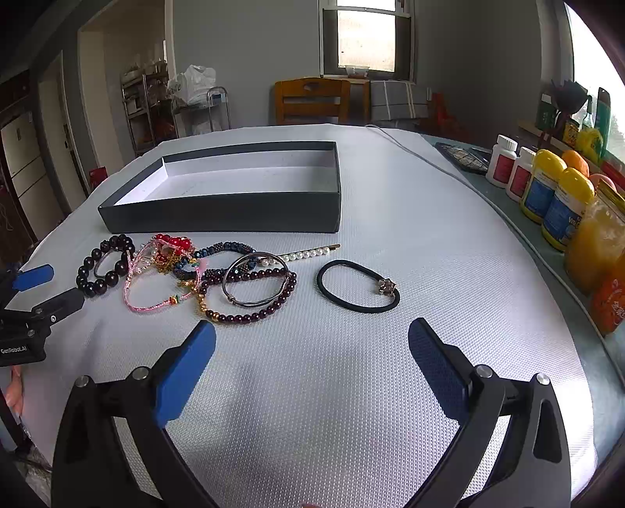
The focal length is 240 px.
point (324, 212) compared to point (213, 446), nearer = point (213, 446)
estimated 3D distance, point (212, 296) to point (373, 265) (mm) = 127
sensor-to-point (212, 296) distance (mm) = 167
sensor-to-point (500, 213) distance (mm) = 254
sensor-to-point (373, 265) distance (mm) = 189
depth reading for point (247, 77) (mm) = 1055
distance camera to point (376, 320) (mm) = 151
